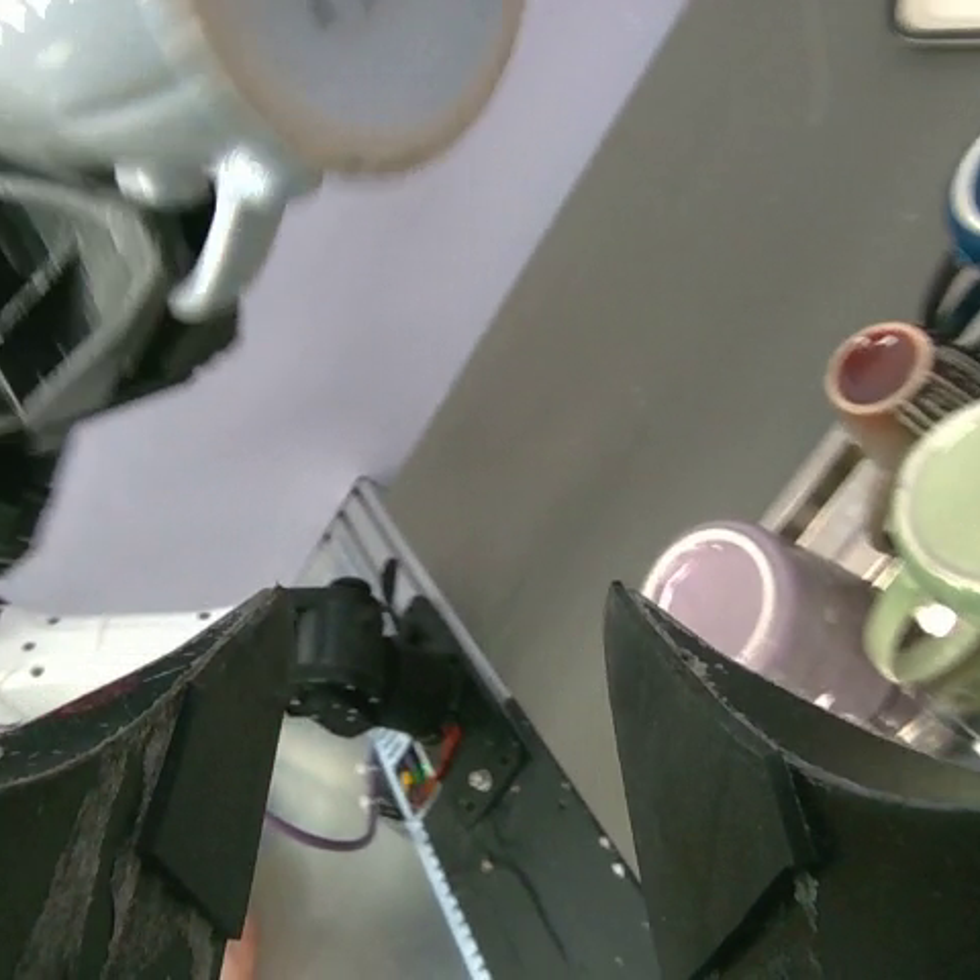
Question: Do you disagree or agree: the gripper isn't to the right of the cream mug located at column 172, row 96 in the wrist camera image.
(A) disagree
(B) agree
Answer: (A) disagree

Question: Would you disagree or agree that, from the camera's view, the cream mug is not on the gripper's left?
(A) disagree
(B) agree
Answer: (A) disagree

